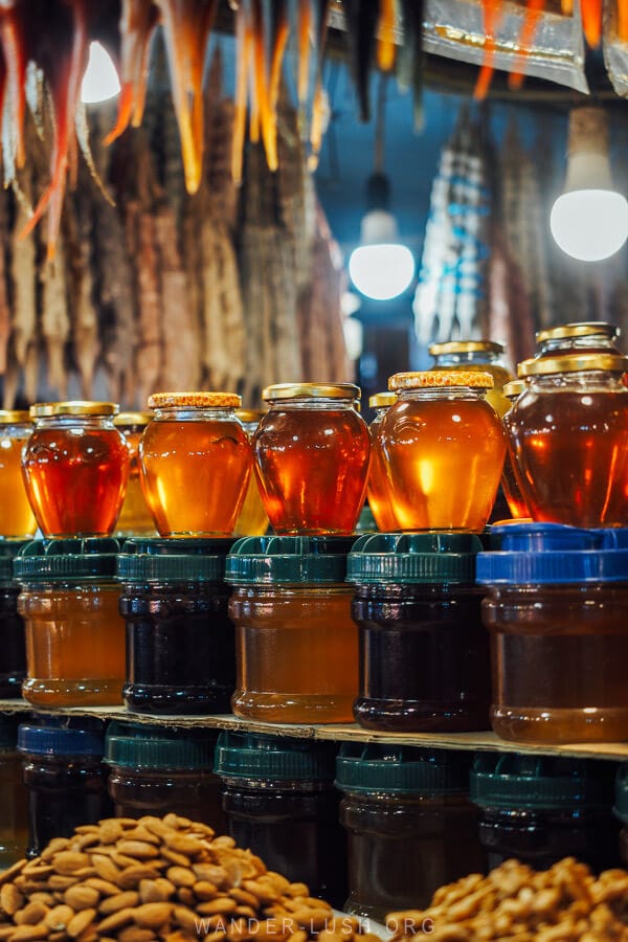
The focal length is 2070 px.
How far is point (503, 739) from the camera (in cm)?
157.7
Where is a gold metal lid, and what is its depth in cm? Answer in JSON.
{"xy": [441, 379], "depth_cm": 169.9}
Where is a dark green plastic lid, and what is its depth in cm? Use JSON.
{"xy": [538, 782], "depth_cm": 156.2}
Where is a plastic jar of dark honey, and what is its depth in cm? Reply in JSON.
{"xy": [420, 633], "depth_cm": 163.6}
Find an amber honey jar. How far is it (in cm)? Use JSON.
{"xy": [293, 629], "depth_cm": 171.2}
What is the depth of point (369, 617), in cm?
165.4
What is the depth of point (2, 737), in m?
1.960
